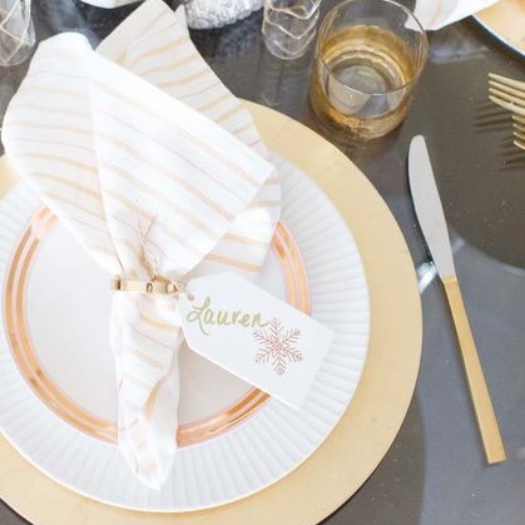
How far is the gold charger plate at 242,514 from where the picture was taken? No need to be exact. 113 centimeters.
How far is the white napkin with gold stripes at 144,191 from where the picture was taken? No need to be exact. 119 centimeters.
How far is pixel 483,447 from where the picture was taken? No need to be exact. 118 centimeters.
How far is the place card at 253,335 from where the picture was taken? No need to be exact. 116 centimeters.
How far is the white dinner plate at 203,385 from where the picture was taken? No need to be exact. 117 centimeters.
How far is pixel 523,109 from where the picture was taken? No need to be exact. 131 centimeters.
